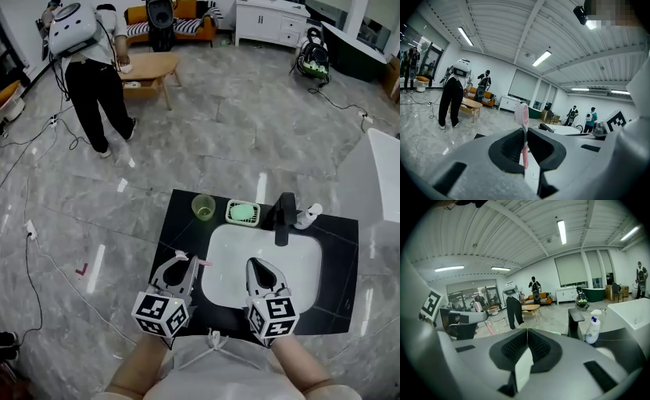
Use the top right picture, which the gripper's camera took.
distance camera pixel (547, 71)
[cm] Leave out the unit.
319.6
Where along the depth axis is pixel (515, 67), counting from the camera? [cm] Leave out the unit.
340.2
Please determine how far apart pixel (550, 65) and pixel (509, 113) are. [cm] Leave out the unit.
309.5
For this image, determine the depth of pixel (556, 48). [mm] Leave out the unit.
1473
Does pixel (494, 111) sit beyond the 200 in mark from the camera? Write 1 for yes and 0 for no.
0
